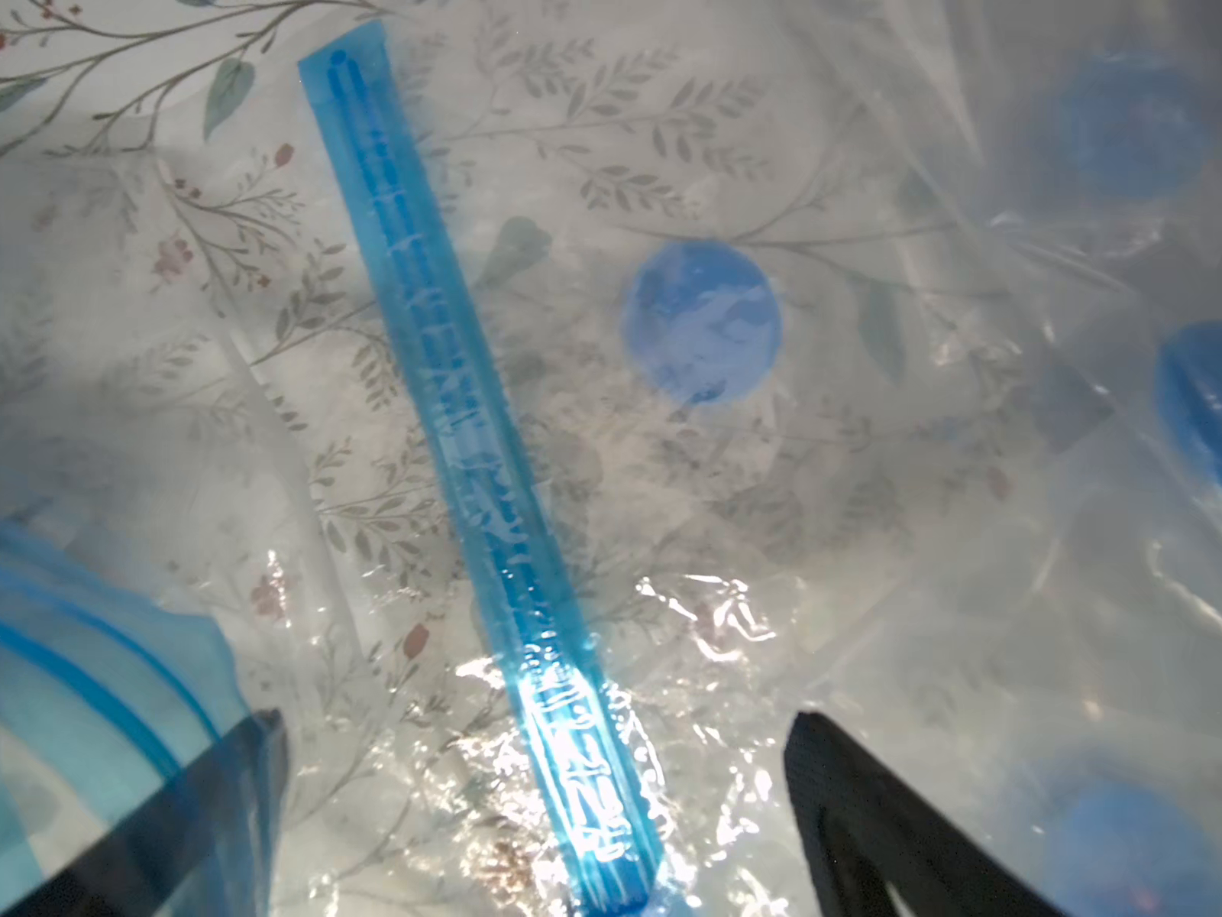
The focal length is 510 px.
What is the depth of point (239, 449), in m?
0.171
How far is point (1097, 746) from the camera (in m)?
0.162
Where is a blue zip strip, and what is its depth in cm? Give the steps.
Pixel: (460, 429)
Edge pixels: (442, 489), (526, 461)
Apparent size = √((526 - 442)² + (489 - 461)²) = 89 px
Physical size ≈ 2.9 cm
Distance from the camera = focal length · physical size / apparent size = 510 · 2.9 / 89 = 16.6 cm
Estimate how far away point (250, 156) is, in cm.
18.7
